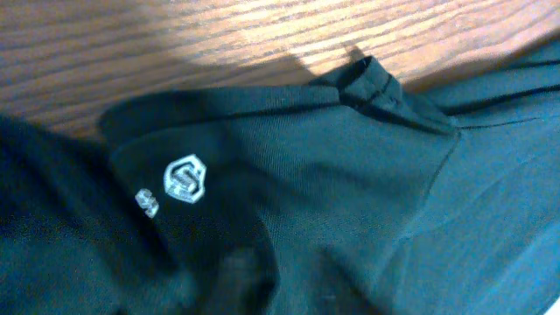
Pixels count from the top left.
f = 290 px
What gripper opening do I need for the small white label @ <185, 171>? Answer in a sentence. The small white label @ <185, 171> is roughly 14 mm across.
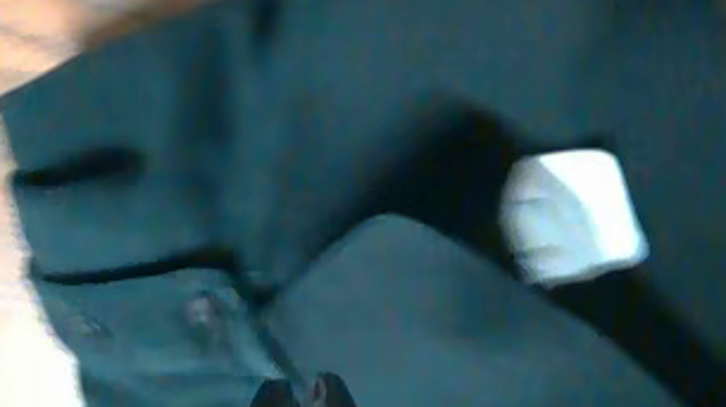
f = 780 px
What gripper opening do I need for the white label? Answer in a sentence. The white label is roughly 30 mm across.
